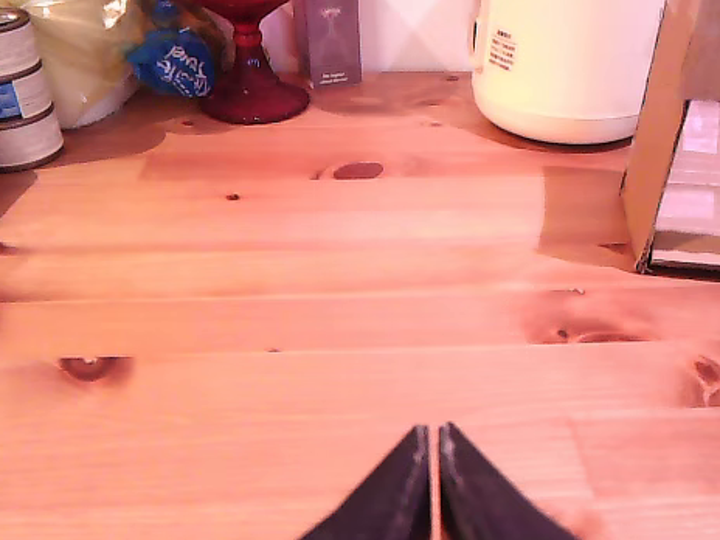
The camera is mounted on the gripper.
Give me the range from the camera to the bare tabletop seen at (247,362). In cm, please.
Roughly 33.4 centimeters
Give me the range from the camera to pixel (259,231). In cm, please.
Roughly 43.2 centimeters
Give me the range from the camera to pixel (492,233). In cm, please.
Roughly 42.1 centimeters
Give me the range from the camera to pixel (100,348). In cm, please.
Roughly 34.7 centimeters
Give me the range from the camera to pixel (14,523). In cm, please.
Roughly 26.6 centimeters
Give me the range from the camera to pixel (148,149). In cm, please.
Roughly 53.6 centimeters
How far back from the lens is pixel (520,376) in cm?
Roughly 31.7 centimeters
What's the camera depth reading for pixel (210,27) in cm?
Roughly 61.0 centimeters
